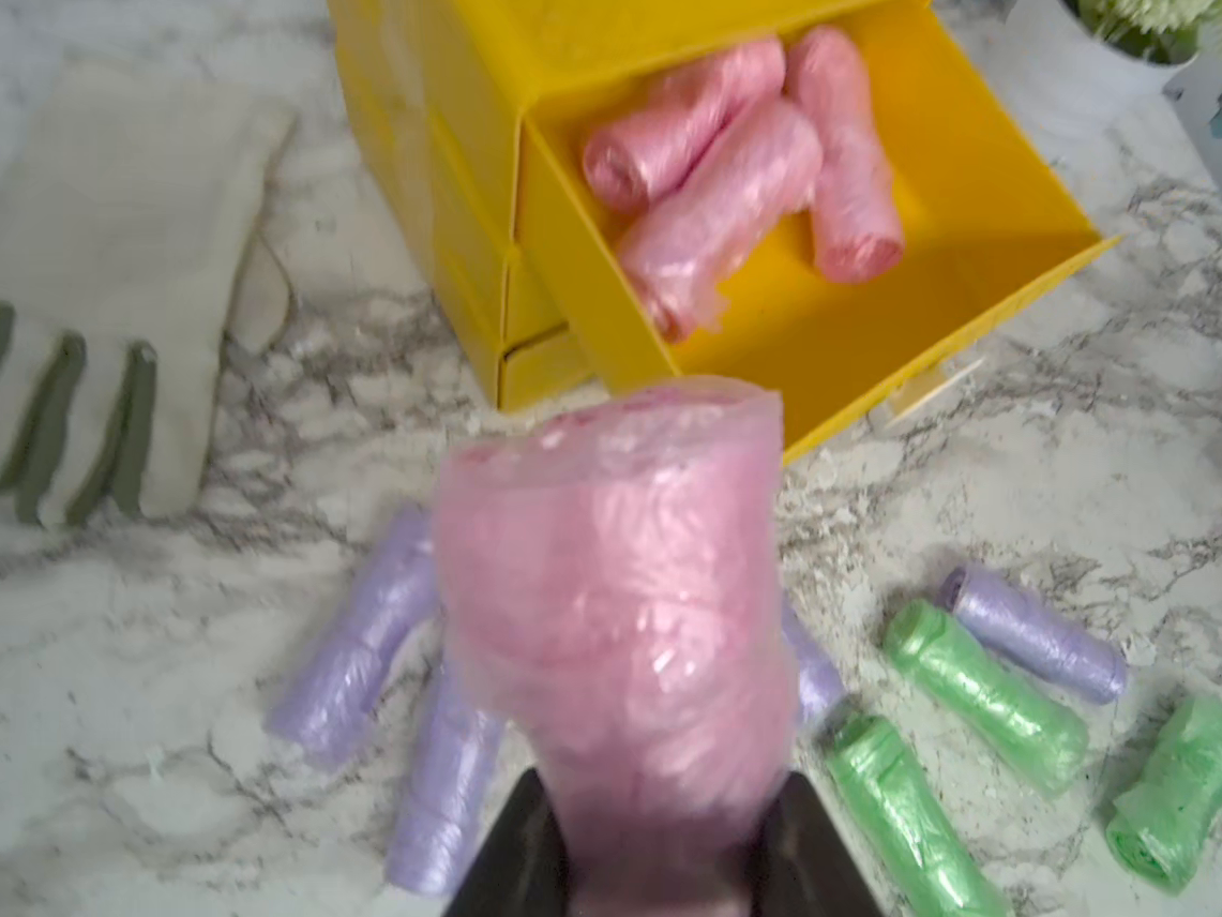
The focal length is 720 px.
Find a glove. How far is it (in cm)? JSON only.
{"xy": [49, 374], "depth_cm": 34.3}
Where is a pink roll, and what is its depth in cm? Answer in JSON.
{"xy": [642, 151], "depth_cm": 25.1}
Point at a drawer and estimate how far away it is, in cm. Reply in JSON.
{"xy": [999, 236], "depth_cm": 30.0}
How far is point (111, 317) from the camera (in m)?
0.36
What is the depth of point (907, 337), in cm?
28.4
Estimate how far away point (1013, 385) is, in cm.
49.0
